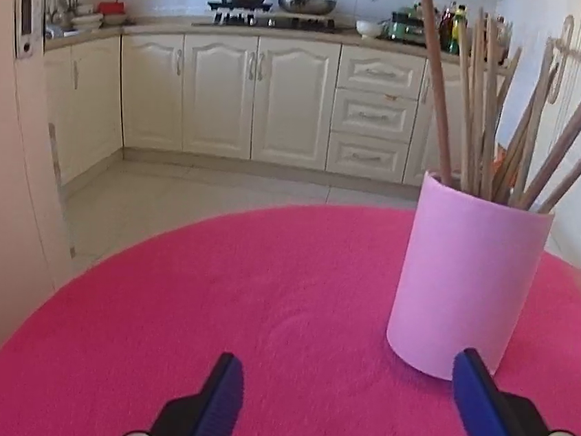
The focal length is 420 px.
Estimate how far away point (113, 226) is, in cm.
162.0
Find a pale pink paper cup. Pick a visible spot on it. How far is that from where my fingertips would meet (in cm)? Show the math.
Where the fingertips would meet: at (344, 361), depth ≈ 13.1 cm
Pale pink paper cup: at (474, 253), depth ≈ 20.4 cm
Ahead = object depth − fingertip depth = 20.4 − 13.1 = 7.3 cm
Right of the fingertips ≈ 6.4 cm
Down from the fingertips ≈ -3.4 cm
Distance = √(ahead² + right² + down²) = √(7.3² + 6.4² + (-3.4)²) = 10.3 cm
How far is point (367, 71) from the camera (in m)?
1.882
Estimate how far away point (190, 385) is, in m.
0.224
